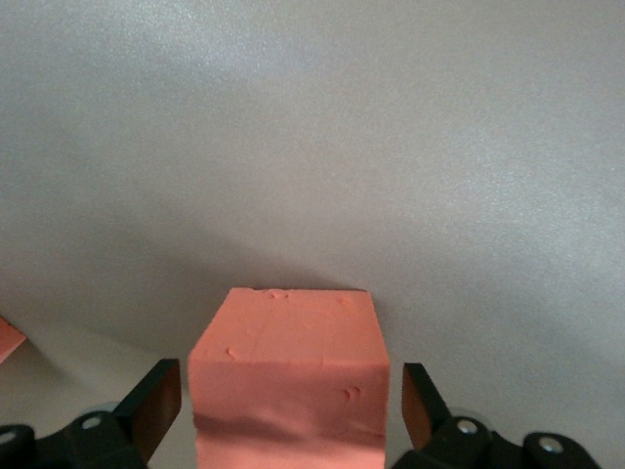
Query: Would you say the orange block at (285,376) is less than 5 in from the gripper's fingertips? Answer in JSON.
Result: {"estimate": true}
